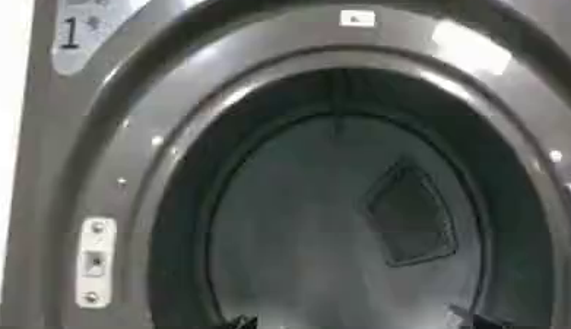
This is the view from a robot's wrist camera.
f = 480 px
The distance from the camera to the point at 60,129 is 6 inches.
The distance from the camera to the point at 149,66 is 7 inches.
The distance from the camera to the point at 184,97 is 7 inches.
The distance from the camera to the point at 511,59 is 6 inches.
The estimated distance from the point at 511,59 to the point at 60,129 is 6 inches.
